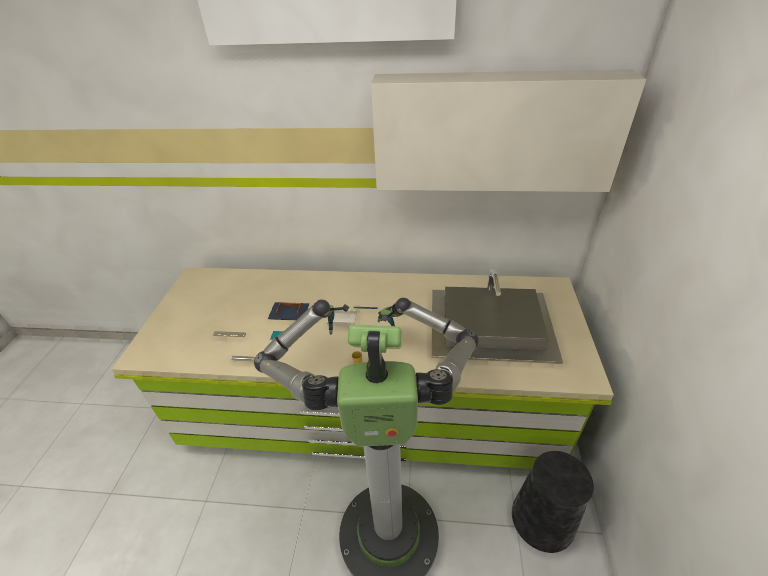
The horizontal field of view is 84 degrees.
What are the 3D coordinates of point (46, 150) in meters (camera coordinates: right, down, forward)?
(-2.002, -0.816, 2.536)

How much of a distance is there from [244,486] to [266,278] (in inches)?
50.16

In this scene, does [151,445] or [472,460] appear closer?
[472,460]

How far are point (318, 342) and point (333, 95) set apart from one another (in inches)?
50.36

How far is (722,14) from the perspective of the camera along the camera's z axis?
1.475m

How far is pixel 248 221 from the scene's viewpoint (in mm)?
2729

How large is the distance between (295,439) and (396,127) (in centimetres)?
180.6

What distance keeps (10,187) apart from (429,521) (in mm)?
3288

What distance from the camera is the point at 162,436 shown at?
2876 millimetres

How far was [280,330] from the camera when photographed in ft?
7.722

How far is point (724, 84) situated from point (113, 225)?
3286 millimetres

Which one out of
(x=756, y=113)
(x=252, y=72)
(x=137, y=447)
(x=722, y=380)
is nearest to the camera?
(x=756, y=113)

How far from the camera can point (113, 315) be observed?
3435 mm

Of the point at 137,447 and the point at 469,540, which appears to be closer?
the point at 469,540

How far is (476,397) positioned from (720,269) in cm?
108.8

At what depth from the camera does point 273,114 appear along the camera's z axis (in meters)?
2.274

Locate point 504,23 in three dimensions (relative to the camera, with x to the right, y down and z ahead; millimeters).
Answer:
(540, -1185, 1914)

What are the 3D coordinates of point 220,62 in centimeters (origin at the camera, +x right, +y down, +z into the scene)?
(-81.5, -112.4, 213.1)

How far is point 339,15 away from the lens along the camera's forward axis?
71.49 inches

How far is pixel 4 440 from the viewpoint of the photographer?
114.17 inches

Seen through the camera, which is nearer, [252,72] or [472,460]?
[252,72]

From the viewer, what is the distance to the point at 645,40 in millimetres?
1906

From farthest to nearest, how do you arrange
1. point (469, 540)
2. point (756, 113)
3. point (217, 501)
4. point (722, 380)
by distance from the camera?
point (217, 501) → point (469, 540) → point (722, 380) → point (756, 113)
